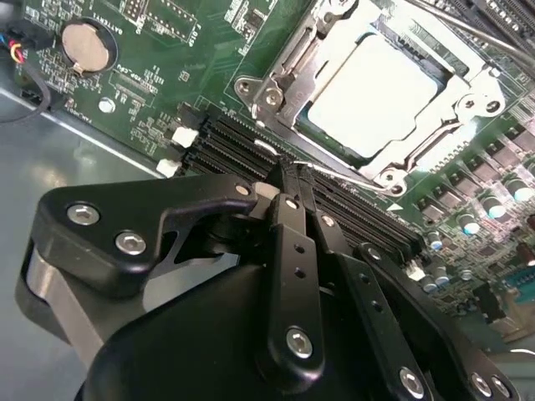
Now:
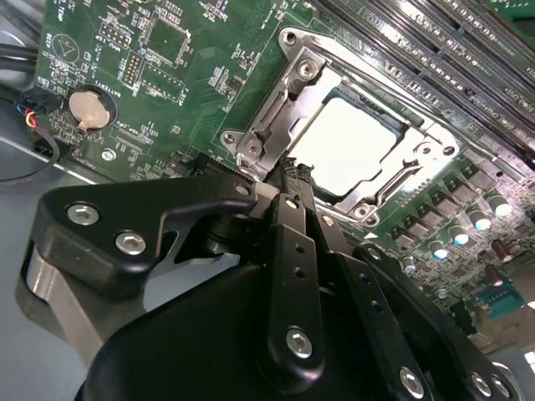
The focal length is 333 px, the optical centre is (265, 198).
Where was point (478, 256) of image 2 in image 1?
[511, 232]
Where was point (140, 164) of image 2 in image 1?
[142, 118]
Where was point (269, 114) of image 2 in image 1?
[293, 55]
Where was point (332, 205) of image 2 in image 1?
[356, 169]
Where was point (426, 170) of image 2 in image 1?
[466, 129]
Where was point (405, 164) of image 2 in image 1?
[443, 123]
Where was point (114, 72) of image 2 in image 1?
[116, 2]
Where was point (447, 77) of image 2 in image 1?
[502, 14]
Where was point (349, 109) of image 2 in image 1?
[387, 51]
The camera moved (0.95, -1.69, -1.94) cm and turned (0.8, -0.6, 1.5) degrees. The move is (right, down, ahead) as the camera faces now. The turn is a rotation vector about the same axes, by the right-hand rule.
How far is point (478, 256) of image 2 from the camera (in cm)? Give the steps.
Same point in image 1: (511, 232)
Lens distortion: small
Without the rotation = (511, 232) rotated by (-0.8, 0.6, -1.5) degrees = (518, 230)
Disparity in x = 518 − 478 = 40 px
Pixels from centre = 518 − 265 = 253 px
Depth = (focal length × move right − pixels from centre × move ahead) / disparity = (333 × 0.95 − 253 × (-1.94)) / 40 = (316.35 − (-490.82)) / 40 = 807.17 / 40 = 20.2 cm
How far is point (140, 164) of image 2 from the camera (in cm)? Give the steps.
Same point in image 1: (142, 118)
Lens distortion: small
Without the rotation = (142, 118) rotated by (-0.8, 0.6, -1.5) degrees = (144, 126)
Disparity in y = 126 − 164 = -38 px
Pixels from centre = 126 − 198 = -72 px
Depth = (focal length × move down − pixels from centre × move ahead) / disparity = (333 × (-1.69) − (-72) × (-1.94)) / (-38) = (-562.77 − 139.68) / (-38) = -702.45 / (-38) = 18.5 cm
